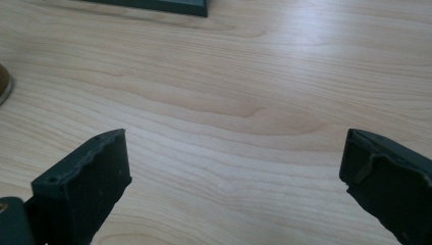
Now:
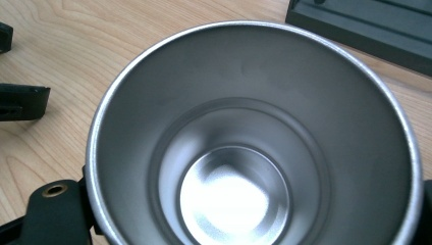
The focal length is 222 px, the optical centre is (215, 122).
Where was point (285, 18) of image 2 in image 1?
out of view
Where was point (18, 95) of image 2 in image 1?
moved
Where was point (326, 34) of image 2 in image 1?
out of view
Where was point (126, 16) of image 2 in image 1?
out of view
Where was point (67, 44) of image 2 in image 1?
out of view
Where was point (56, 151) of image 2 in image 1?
out of view
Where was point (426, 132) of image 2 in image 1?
[107, 34]
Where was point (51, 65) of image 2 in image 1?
out of view
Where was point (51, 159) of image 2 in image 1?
out of view
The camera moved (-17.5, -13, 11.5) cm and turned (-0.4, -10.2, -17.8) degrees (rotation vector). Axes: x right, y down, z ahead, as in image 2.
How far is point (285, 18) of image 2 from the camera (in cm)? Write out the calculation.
In image 1: out of view, so can't triangulate
Depth ≈ 20.5 cm
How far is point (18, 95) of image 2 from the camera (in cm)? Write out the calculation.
In image 1: it moved, so can't triangulate
Depth ≈ 13.7 cm
